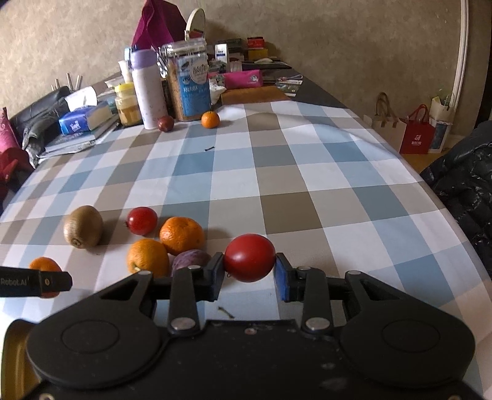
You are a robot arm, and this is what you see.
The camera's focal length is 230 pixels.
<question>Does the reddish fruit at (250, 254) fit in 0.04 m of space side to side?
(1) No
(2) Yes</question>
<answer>2</answer>
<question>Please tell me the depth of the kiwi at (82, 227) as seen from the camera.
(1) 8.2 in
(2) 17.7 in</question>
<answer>1</answer>
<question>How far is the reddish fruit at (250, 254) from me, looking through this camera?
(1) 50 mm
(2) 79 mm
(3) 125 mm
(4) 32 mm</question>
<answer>3</answer>
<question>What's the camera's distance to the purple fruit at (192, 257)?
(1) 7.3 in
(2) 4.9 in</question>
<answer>1</answer>
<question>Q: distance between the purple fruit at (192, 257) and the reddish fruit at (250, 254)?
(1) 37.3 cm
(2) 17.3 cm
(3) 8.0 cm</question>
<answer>3</answer>
